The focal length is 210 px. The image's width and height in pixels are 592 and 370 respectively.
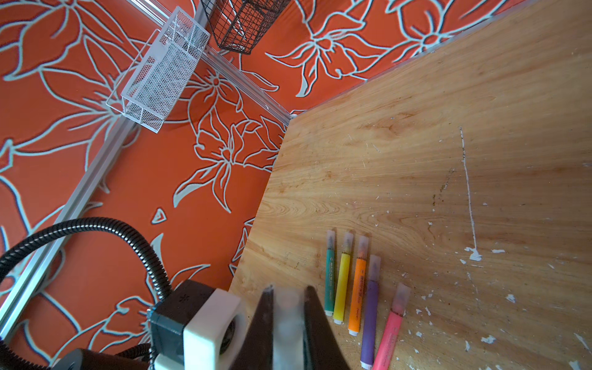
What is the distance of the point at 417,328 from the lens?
252 millimetres

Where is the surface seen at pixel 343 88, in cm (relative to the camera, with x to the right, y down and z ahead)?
(16.0, -25.4, 61.6)

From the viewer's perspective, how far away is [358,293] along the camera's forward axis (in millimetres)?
312

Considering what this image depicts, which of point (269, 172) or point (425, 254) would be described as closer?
point (425, 254)

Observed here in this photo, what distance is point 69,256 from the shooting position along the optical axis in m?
0.47

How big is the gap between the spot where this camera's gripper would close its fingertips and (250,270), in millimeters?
533

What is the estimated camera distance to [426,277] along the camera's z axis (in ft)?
0.87

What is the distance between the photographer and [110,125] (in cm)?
52.6

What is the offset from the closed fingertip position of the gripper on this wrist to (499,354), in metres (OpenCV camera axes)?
(0.202, 0.106, 0.103)

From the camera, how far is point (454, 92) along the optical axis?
33.9cm

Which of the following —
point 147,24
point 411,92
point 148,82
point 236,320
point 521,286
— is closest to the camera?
point 236,320

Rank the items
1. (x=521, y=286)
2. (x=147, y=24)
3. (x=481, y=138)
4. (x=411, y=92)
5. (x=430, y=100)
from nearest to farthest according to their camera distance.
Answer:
(x=521, y=286) → (x=481, y=138) → (x=430, y=100) → (x=411, y=92) → (x=147, y=24)

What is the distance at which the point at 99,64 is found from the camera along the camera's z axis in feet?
1.71

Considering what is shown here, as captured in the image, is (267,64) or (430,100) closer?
(430,100)

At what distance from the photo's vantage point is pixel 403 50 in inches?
18.36

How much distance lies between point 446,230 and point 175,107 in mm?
695

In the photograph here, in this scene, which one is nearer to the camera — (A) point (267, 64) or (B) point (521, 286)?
(B) point (521, 286)

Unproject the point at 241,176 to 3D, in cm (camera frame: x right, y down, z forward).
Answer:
(-16.6, -0.7, 72.6)

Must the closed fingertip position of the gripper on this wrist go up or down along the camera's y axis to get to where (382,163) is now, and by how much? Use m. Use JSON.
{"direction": "up", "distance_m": 0.077}

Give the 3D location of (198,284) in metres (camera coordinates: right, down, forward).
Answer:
(-0.060, 0.065, 0.137)

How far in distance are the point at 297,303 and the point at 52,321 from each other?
26.87 inches

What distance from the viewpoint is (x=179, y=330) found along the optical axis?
112 millimetres

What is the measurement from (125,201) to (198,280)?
0.29m

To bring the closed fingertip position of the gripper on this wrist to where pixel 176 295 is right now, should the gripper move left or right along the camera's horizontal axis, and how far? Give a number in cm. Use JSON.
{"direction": "left", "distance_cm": 6.9}

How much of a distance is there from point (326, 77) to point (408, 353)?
59.5 cm

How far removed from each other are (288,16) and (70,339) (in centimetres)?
85.5

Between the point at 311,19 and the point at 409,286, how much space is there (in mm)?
534
